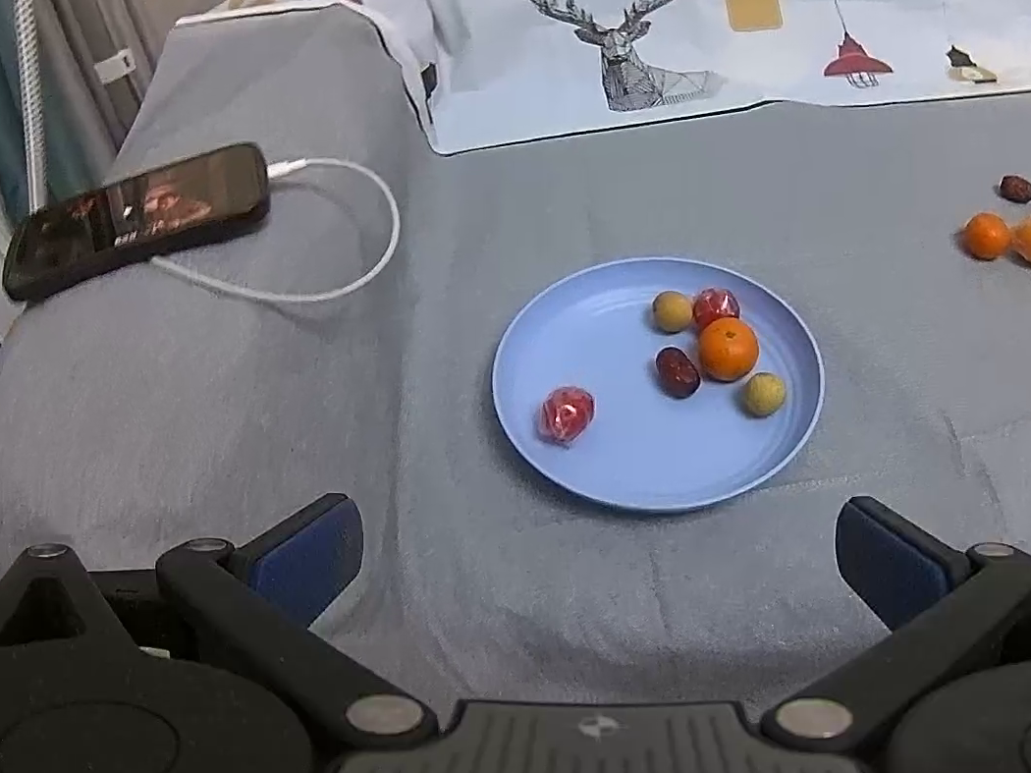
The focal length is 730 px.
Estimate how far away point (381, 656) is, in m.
0.305
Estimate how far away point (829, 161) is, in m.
0.614
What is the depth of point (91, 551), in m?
0.217
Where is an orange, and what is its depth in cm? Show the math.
Position in the image: (726, 346)
Edge pixels: (728, 318), (728, 381)
Size in pixels = 381 - 318 = 63 px
Real size ≈ 3.8 cm
Distance = focal length · real size / size in pixels = 730 · 3.8 / 63 = 44.0 cm
